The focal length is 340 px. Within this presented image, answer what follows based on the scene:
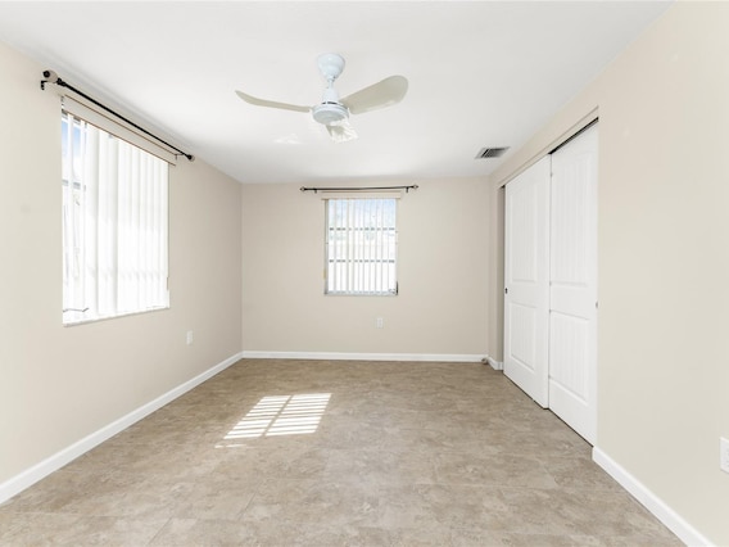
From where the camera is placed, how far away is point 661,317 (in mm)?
1572

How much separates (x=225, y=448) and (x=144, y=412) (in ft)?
3.24

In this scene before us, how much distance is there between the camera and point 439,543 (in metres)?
1.45

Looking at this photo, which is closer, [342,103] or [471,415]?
[342,103]

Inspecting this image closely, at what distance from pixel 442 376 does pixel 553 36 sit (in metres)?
3.13

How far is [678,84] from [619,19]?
0.41 m

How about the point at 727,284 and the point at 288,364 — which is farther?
the point at 288,364

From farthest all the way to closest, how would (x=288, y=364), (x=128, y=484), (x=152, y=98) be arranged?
(x=288, y=364) → (x=152, y=98) → (x=128, y=484)

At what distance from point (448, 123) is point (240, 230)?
3053 mm

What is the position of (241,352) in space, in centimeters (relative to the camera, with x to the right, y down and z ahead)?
(-164, 106, 464)

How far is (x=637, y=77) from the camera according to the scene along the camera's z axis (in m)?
1.72

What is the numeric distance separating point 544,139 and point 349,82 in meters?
1.72

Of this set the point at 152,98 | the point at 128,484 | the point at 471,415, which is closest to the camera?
the point at 128,484

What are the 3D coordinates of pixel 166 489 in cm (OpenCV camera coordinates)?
(-104, 114, 182)

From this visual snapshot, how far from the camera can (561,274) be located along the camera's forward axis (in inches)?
107

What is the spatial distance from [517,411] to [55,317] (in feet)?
10.9

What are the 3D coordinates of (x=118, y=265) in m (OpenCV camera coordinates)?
(-1.83, -0.06, 2.59)

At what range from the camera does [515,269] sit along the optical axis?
12.0ft

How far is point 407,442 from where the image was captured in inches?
91.8

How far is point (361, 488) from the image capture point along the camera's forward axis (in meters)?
1.83

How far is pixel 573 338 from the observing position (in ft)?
8.31

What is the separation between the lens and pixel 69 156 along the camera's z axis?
216 cm
